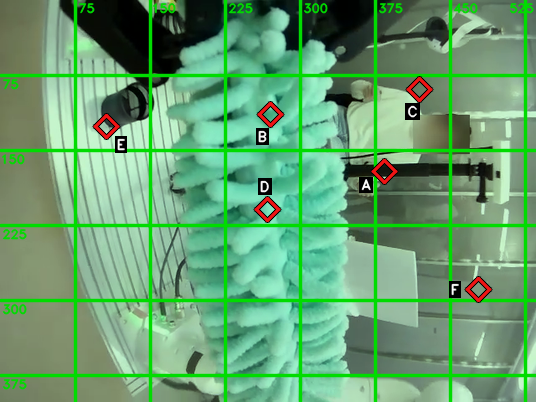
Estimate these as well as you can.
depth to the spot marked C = 2138 millimeters
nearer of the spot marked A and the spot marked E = the spot marked A
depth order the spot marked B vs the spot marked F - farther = the spot marked F
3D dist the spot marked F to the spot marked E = 3048 millimeters
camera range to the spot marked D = 99 millimeters
